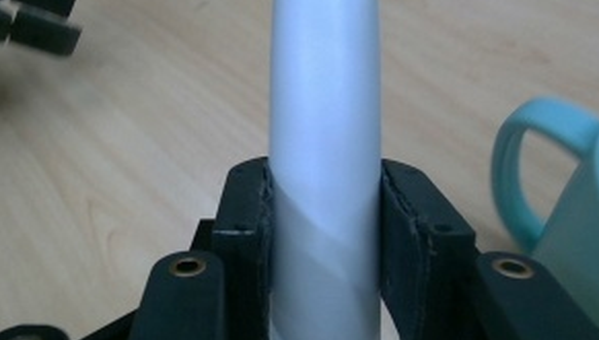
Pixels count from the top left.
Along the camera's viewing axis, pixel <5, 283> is 9.4 inches out.
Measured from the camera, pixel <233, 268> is 2.9 inches away.
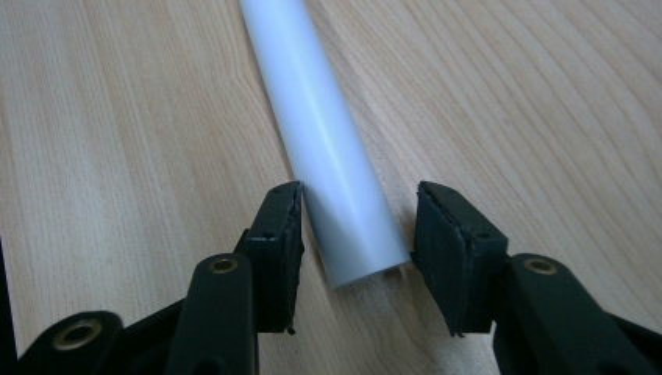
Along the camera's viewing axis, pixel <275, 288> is 2.8 inches out.
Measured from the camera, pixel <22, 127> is 5.5 inches away.
